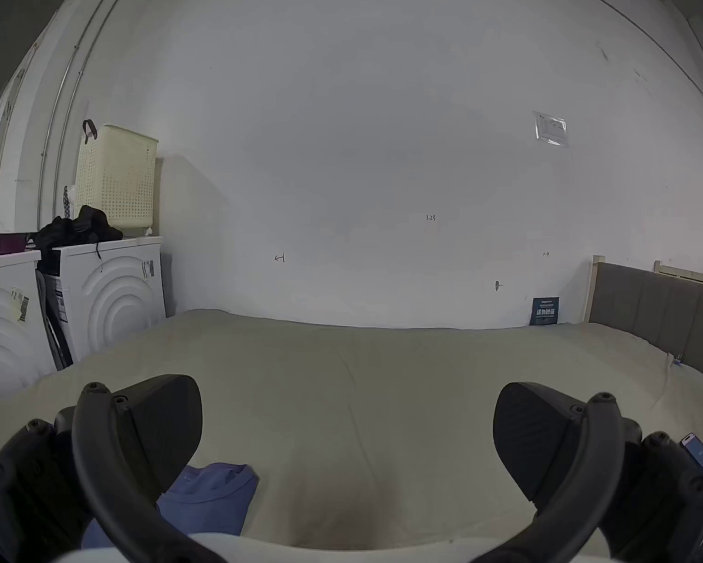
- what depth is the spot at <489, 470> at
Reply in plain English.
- The camera is separated from the spot at <489, 470> by 345 mm.
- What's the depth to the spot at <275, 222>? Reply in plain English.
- Along the camera's viewing axis, the spot at <275, 222> is 1098 mm out.
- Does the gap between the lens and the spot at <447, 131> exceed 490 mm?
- yes
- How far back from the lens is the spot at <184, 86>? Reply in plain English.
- The z-distance from the camera to the spot at <184, 86> is 972 mm.
